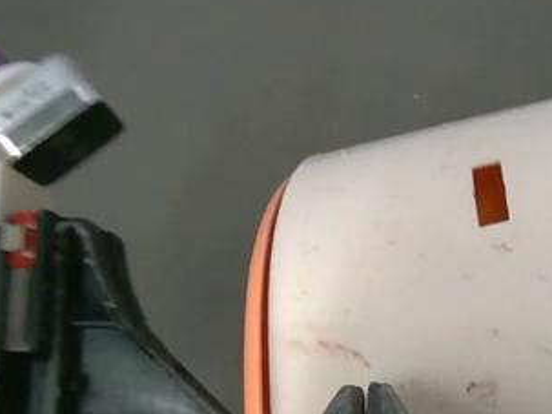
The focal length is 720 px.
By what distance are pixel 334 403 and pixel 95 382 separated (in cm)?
16.2

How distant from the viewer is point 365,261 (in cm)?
16.6

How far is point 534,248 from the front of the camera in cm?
15.1

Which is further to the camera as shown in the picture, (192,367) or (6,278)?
(192,367)

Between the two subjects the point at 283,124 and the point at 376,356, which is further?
the point at 283,124

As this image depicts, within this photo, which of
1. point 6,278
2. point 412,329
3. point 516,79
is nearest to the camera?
point 412,329

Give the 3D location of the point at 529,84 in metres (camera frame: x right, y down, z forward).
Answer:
(0.155, -0.075, 0.432)

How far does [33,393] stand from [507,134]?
0.18 meters

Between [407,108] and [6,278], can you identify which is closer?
[6,278]

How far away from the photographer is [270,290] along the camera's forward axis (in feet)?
0.56

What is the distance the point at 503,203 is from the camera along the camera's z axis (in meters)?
0.16

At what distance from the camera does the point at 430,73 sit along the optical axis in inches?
18.30

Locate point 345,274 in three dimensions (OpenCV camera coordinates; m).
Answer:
(0.016, 0.016, 0.166)

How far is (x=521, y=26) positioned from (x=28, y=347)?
34.9 centimetres

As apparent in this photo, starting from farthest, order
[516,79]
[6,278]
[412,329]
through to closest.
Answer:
[516,79] → [6,278] → [412,329]

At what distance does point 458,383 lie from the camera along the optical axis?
0.15 meters

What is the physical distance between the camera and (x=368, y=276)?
0.16 metres

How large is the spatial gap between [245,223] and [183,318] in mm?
74

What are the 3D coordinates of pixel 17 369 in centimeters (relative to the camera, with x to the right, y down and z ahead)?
(-8.8, 5.6, 25.5)

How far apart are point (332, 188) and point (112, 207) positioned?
379 mm

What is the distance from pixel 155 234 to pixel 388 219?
14.16 inches

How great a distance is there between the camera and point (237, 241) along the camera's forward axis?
18.94 inches

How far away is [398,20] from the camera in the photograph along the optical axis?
49.1 cm
